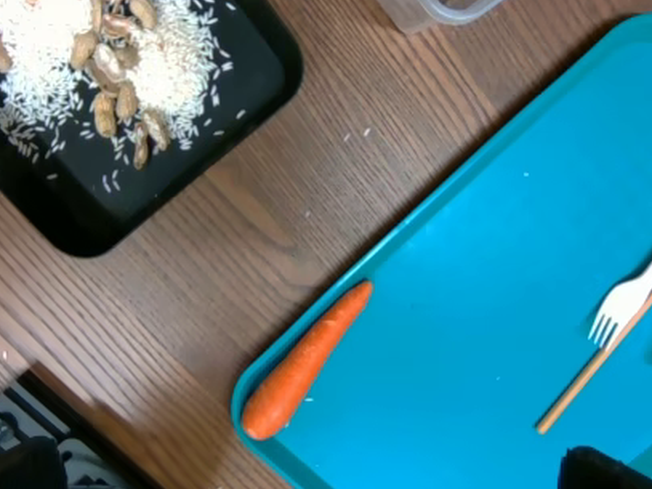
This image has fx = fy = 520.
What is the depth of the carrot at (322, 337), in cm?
36.3
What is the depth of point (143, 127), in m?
0.324
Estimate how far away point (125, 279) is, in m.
0.356
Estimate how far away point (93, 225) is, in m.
0.344
